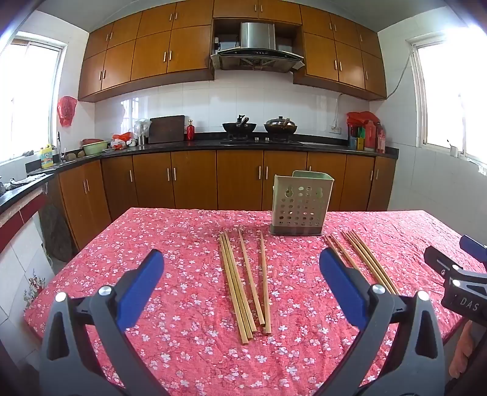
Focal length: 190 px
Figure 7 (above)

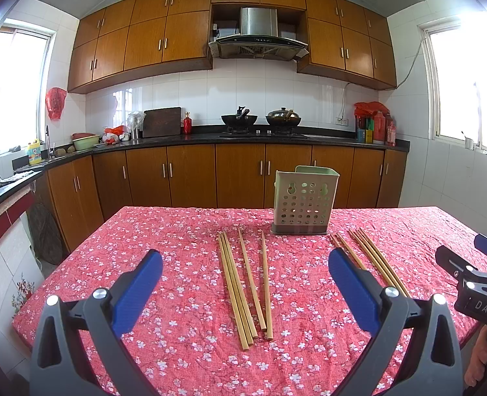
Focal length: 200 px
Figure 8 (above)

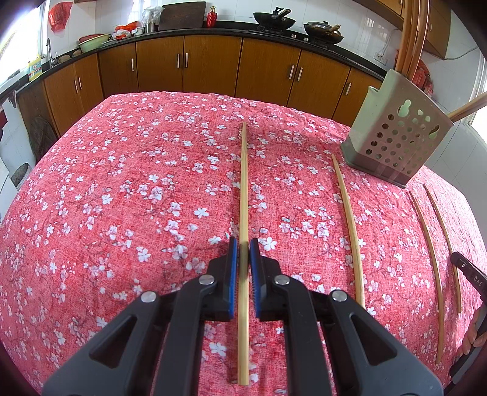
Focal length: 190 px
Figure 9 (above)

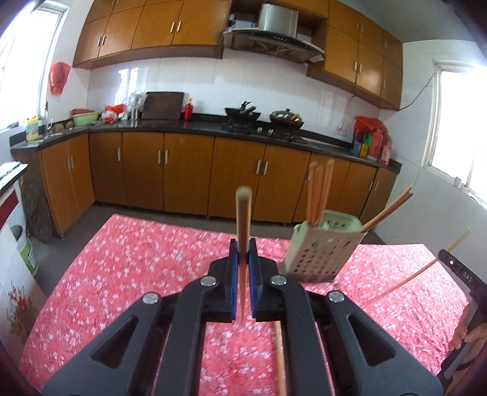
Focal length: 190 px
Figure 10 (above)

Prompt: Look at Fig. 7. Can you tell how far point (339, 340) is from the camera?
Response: 0.6 ft

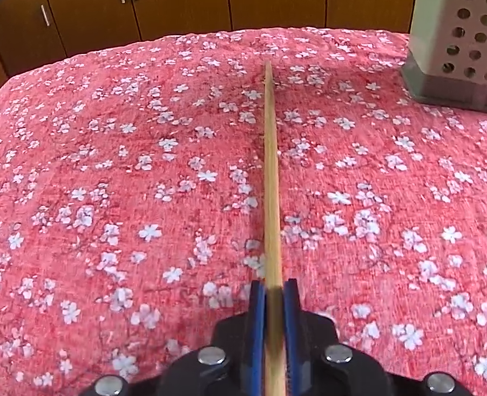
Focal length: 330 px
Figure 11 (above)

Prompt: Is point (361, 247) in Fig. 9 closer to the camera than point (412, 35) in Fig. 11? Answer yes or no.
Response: yes

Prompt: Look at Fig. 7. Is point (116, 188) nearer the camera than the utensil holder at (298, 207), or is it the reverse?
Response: the utensil holder at (298, 207)

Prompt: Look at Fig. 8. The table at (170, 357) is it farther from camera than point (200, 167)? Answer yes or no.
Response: no

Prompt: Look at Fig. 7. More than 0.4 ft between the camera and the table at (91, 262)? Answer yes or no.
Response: yes

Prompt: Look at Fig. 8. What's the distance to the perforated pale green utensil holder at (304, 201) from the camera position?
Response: 1.3 ft

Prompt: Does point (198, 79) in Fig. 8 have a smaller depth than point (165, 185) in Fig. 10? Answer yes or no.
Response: no

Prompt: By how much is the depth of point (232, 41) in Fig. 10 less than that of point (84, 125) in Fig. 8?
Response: 1.8 ft

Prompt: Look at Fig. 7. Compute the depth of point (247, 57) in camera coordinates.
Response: 4.5 ft

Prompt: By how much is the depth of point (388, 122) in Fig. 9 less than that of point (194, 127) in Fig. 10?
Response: 4.0 ft

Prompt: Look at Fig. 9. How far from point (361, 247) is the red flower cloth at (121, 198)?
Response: 0.7 ft

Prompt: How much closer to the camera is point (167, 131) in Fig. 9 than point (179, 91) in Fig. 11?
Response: 0.1 ft

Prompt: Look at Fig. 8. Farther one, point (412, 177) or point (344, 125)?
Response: point (344, 125)

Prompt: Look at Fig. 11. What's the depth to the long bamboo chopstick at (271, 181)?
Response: 0.5 ft

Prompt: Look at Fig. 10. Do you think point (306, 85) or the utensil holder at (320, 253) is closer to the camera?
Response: the utensil holder at (320, 253)

